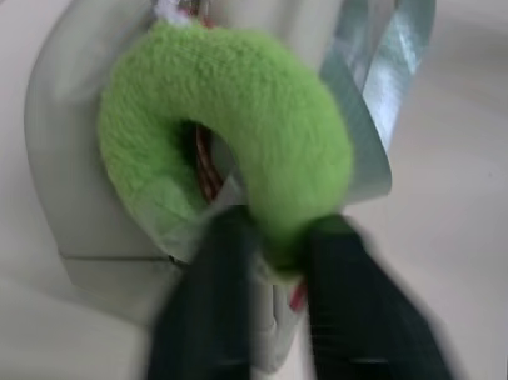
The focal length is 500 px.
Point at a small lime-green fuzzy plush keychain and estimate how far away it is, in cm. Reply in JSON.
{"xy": [234, 81], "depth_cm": 8.5}
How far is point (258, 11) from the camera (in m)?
0.10
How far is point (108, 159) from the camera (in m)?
0.10
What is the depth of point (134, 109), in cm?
9.7
